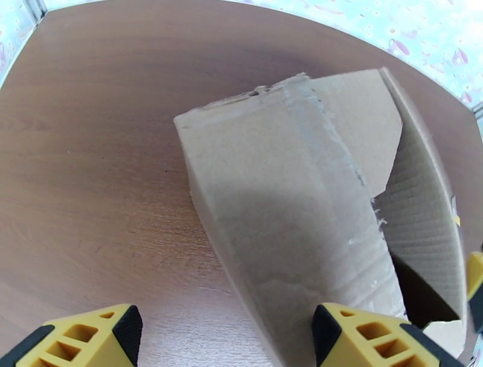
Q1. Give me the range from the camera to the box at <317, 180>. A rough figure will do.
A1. 4 inches.

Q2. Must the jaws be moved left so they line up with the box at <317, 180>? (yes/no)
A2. No.

